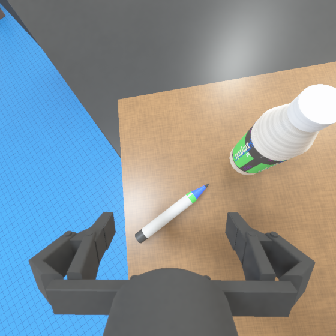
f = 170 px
depth reading for the marker at (x=169, y=214): 227 millimetres
direct distance the marker at (x=169, y=214)–point (x=87, y=122): 1310 millimetres
more distant: point (x=192, y=174) or point (x=157, y=46): point (x=157, y=46)
